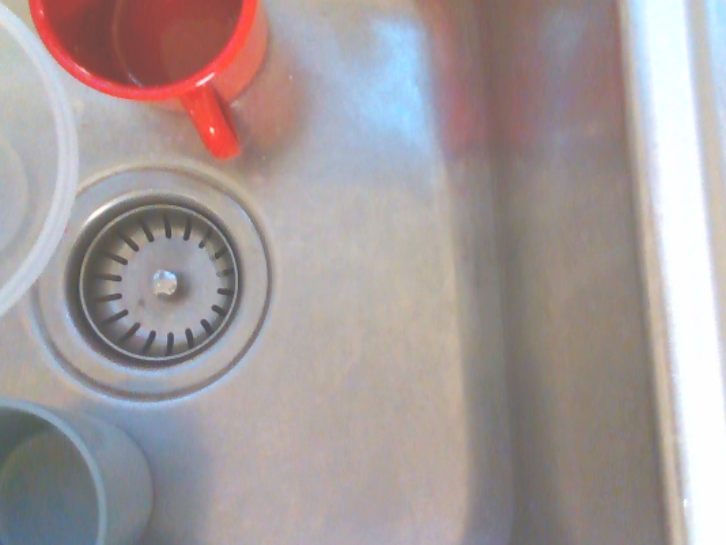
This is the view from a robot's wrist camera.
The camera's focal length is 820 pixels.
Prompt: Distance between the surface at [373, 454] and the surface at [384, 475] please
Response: Roughly 0.8 centimetres

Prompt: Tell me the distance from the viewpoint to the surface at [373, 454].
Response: Roughly 28.7 centimetres

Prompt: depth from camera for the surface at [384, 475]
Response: Roughly 28.7 centimetres

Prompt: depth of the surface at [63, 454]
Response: Roughly 28.5 centimetres

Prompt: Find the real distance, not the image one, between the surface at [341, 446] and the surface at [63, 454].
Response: Roughly 9.4 centimetres

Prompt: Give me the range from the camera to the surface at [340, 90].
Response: Roughly 29.4 centimetres

